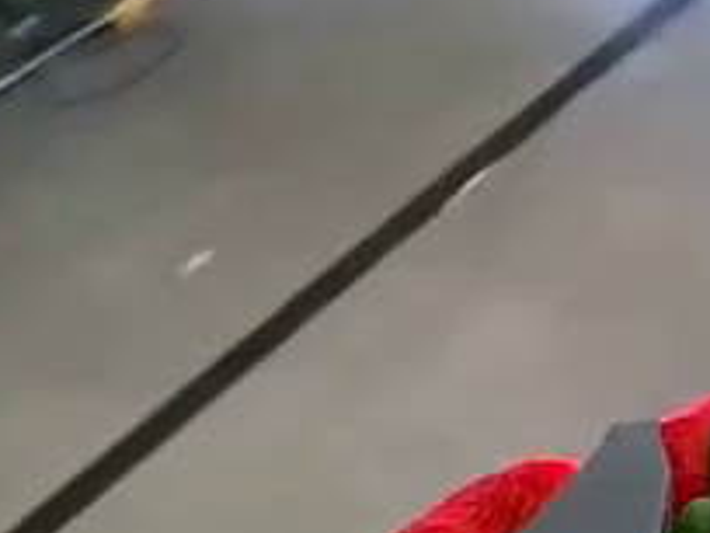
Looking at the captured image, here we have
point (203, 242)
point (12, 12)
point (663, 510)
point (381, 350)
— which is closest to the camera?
point (663, 510)

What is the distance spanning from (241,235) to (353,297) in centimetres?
32.2

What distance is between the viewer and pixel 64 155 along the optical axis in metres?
2.503

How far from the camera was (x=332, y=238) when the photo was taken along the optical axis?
1.964m

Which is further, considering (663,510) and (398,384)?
(398,384)

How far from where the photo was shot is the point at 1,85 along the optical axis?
9.217 feet

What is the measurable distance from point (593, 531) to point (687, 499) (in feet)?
0.079

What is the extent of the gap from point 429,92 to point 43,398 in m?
0.877

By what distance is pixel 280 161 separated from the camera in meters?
2.197

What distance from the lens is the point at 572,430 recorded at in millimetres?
1466

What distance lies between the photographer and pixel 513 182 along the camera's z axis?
6.238ft

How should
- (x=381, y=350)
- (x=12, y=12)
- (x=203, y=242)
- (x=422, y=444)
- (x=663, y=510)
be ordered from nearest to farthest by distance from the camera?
(x=663, y=510) → (x=422, y=444) → (x=381, y=350) → (x=203, y=242) → (x=12, y=12)

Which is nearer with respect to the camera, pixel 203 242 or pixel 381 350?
pixel 381 350

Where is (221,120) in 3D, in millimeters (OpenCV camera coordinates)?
(-255, -294, 2379)

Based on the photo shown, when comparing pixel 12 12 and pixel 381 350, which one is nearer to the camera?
pixel 381 350

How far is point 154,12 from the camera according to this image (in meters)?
2.863

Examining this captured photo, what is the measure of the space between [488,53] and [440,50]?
11.6 centimetres

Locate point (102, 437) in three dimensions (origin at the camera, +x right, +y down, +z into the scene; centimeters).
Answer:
(-36.6, 25.8, 180.6)

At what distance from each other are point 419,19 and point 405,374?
3.340ft

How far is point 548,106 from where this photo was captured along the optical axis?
2.035 metres

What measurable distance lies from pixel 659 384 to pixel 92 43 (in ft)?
6.044

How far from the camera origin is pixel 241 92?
7.992 ft

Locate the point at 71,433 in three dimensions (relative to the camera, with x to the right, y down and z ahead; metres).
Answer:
(-0.418, 0.256, 1.841)
